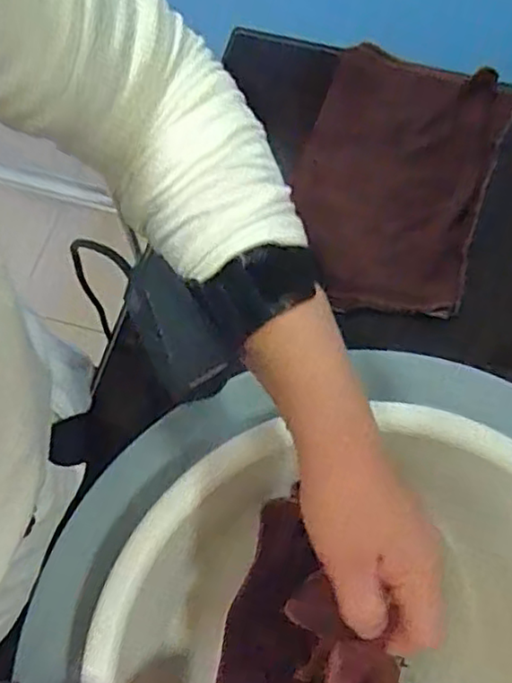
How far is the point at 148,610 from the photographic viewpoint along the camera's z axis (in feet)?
1.539

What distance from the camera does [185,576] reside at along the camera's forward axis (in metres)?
0.481

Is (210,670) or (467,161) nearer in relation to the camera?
(210,670)

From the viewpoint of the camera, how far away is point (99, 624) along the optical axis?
41.1 cm

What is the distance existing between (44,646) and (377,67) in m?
0.576

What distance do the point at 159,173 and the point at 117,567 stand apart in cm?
25.7

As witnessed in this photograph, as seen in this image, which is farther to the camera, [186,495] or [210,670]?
[210,670]

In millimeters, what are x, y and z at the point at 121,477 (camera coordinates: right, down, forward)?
(-103, 105, 489)

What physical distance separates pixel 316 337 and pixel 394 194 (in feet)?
1.045

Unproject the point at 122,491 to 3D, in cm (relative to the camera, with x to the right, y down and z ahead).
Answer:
(-10.2, 11.6, 48.7)

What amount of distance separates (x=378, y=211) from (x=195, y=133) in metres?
0.310

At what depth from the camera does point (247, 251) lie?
317mm

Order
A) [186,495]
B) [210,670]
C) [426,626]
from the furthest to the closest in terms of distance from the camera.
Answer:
[210,670] → [186,495] → [426,626]

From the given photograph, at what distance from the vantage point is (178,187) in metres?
0.317

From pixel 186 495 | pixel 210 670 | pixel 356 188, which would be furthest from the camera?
pixel 356 188

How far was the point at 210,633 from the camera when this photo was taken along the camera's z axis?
1.616ft

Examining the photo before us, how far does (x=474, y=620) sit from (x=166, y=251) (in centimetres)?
39.7

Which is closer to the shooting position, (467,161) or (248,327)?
(248,327)

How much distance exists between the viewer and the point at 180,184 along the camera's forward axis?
0.316m

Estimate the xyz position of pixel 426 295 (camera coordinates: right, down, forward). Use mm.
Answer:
(140, -35, 536)

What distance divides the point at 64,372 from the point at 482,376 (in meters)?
0.322

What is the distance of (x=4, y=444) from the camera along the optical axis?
1.066 feet

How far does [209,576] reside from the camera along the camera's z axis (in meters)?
0.513
